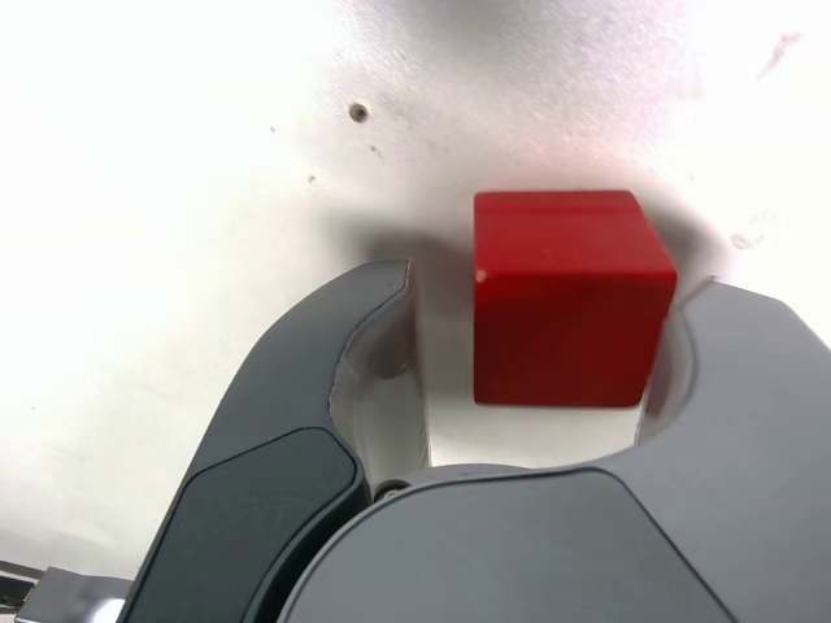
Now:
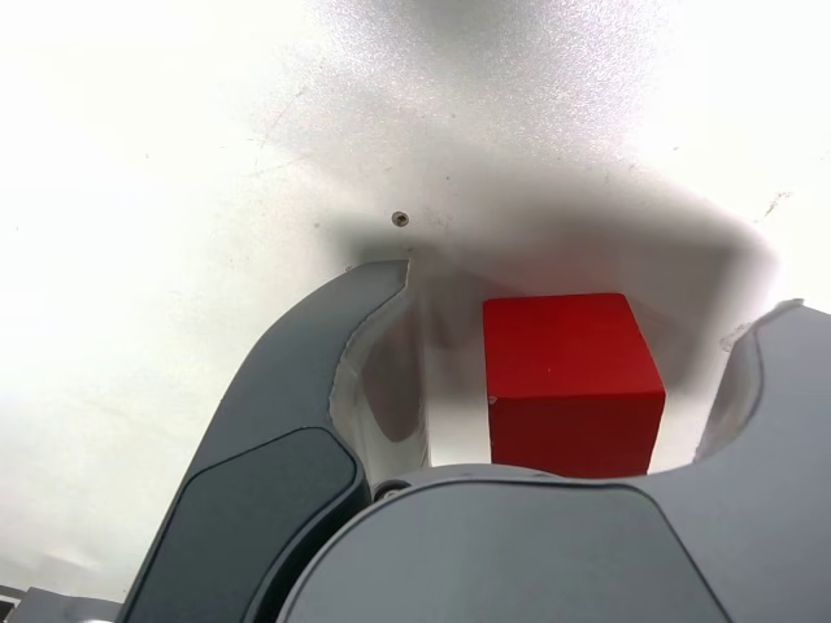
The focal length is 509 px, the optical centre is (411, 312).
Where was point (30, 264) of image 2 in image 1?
out of view
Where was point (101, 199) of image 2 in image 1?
[49, 119]
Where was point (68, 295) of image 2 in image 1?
[33, 235]
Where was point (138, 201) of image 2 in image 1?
[86, 118]
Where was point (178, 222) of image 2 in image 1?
[130, 139]
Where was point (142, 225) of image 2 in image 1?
[94, 146]
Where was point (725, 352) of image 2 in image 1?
[736, 249]
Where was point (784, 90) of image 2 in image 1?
out of view
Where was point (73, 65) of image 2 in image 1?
out of view
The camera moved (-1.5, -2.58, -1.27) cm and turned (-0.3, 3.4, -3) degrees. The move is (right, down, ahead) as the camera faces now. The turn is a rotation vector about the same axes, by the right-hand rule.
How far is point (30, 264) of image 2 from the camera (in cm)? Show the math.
In image 1: out of view, so can't triangulate
Depth ~ 15.6 cm
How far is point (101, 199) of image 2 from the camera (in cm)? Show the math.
In image 1: (49, 119)
Lens distortion: small
With the camera's turn undone = (49, 119) rotated by (0.3, -3.4, 3) degrees = (12, 87)
Disparity in y = 87 - 199 = -112 px
Pixels from centre = 87 - 312 = -225 px
Depth = (focal length * move down - pixels from centre * move ahead) / disparity = (509 * (-2.58) - (-225) * (-1.27)) / (-112) = (-1313.22 - 285.75) / (-112) = -1598.97 / (-112) = 14.3 cm
